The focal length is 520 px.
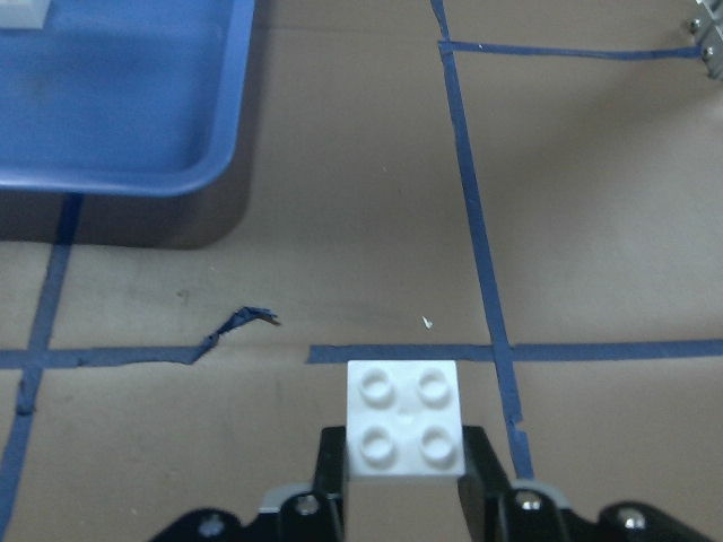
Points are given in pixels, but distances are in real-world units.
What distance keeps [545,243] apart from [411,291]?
0.093m

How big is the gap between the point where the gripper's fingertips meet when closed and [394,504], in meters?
0.097

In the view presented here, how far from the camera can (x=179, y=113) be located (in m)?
0.341

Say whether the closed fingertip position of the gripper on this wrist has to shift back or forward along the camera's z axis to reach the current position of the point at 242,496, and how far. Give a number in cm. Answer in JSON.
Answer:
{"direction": "forward", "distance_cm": 8.0}

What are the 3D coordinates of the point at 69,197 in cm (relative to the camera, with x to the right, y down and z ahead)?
(-17.4, -4.1, 30.4)

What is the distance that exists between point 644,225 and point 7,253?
1.247 ft

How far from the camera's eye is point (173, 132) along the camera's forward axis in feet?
1.095

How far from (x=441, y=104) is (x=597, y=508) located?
0.268 meters

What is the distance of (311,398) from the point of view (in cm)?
26.4

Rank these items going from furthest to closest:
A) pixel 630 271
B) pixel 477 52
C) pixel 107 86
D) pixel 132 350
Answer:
pixel 477 52 → pixel 107 86 → pixel 630 271 → pixel 132 350

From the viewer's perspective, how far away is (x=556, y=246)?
1.059 ft

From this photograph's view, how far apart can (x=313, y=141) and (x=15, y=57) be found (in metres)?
0.212

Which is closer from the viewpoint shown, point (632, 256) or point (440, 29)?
point (632, 256)

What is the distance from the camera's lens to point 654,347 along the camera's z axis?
0.974 ft

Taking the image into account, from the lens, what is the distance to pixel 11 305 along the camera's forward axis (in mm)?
271

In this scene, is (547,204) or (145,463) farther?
(547,204)

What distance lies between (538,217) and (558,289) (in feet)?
0.167

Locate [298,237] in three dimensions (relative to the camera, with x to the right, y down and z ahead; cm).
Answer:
(-4.1, -1.8, 30.7)

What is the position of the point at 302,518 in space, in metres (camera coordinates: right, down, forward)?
(-0.014, 0.052, 0.108)

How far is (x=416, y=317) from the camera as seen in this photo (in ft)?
0.954

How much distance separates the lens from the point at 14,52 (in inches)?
13.90

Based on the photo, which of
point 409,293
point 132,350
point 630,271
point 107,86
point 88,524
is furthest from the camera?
point 107,86

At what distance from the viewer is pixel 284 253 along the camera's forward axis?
0.988ft

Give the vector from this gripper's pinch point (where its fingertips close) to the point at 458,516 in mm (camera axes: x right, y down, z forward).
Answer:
(31, 56, 84)

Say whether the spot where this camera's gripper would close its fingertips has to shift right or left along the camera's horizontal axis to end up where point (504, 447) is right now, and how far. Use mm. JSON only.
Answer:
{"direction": "right", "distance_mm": 57}

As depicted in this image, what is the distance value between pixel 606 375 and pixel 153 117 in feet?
1.036
